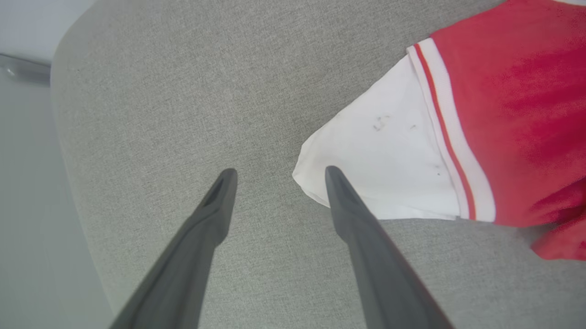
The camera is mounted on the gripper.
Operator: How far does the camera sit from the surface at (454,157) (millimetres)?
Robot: 158
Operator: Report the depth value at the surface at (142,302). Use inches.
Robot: 2.0
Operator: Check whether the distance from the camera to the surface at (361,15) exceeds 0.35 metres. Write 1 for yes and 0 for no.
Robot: 0
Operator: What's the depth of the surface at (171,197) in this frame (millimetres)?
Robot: 210
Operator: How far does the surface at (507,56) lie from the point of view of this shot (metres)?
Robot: 0.151
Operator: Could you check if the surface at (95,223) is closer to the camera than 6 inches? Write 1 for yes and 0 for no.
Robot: 0
